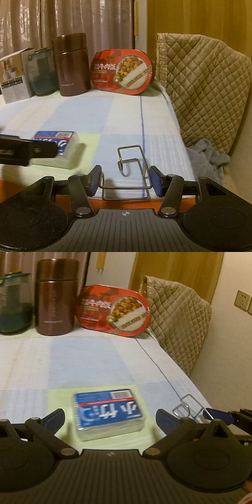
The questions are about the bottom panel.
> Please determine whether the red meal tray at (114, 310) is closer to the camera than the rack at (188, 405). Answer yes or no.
No
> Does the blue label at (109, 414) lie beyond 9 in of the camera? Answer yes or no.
No
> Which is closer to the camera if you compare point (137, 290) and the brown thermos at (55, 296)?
brown thermos at (55, 296)
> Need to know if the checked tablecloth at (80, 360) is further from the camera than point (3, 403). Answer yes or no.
Yes
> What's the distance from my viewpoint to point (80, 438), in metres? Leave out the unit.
0.152
